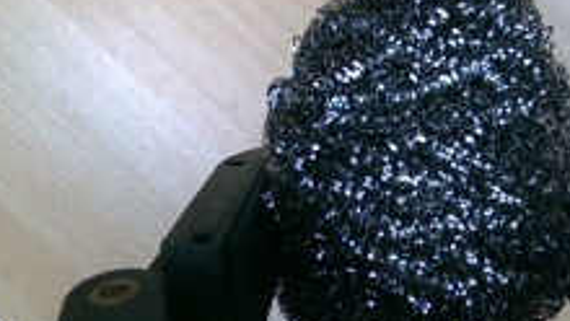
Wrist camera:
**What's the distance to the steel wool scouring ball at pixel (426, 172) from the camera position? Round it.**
About 3 inches

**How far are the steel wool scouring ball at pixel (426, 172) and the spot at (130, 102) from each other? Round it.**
About 5 inches

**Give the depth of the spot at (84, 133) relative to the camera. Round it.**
About 7 inches

